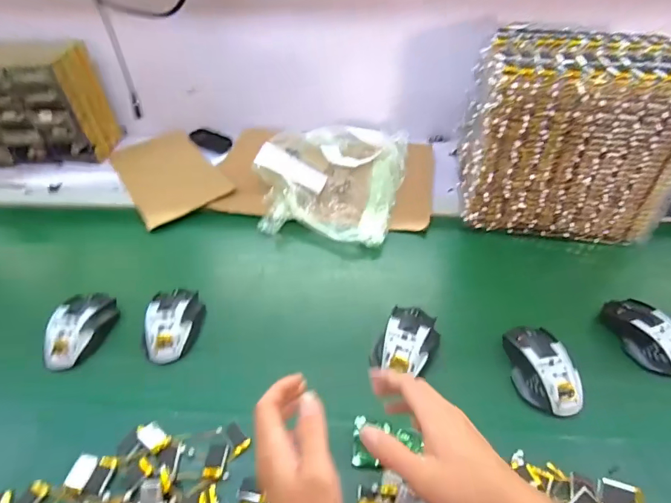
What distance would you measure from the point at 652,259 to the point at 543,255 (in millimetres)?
166

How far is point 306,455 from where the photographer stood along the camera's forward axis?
30.1cm

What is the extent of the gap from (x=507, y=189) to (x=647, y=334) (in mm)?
274

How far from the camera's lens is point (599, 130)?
581 mm

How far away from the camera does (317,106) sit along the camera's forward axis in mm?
1056

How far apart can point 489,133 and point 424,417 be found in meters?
0.452

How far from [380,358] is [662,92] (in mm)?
508

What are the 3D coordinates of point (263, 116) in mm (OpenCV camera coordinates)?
(-187, -348, 1061)

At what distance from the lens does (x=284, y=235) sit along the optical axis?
0.726m

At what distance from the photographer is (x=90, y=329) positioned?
562mm

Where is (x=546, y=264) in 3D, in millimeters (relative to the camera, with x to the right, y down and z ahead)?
(357, 22, 698)

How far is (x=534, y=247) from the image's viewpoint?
2.334ft

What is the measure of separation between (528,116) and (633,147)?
16.0 cm

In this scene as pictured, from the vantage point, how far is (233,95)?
3.333ft

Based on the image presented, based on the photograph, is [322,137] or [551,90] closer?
[551,90]

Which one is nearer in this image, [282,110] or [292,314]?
[292,314]

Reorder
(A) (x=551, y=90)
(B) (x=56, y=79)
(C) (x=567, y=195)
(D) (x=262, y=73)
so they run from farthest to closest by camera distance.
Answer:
1. (D) (x=262, y=73)
2. (B) (x=56, y=79)
3. (C) (x=567, y=195)
4. (A) (x=551, y=90)

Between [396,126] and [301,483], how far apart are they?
92.0cm

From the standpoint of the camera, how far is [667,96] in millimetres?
541

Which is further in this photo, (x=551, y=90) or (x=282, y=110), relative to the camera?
(x=282, y=110)

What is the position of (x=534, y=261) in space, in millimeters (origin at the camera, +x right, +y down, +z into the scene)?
(340, 17, 702)

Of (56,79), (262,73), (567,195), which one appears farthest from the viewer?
(262,73)

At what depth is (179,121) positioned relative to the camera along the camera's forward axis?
1.006 meters
